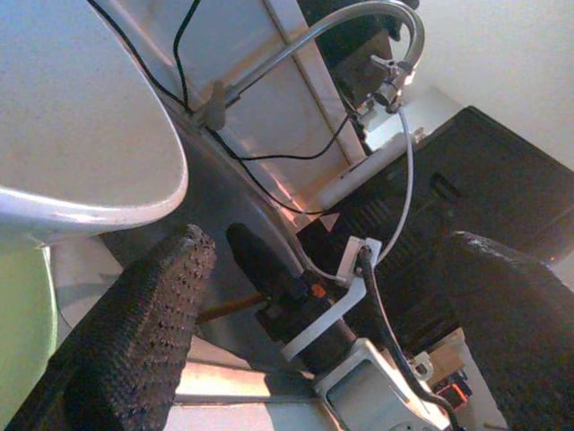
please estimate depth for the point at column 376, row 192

about 689 millimetres

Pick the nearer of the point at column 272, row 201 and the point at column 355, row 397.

the point at column 355, row 397

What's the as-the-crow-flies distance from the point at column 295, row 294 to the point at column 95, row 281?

about 158 millimetres

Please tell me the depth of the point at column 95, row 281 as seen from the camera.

about 167 millimetres

